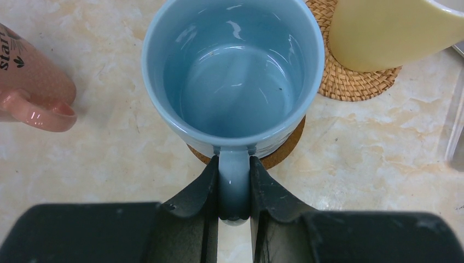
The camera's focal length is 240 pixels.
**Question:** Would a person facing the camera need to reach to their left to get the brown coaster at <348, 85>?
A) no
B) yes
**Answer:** B

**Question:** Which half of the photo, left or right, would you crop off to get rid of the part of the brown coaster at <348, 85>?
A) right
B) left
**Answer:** A

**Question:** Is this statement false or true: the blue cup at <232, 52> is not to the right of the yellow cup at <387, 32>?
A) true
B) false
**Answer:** A

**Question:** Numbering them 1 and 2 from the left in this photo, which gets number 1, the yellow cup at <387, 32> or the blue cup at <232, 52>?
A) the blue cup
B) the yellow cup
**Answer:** A

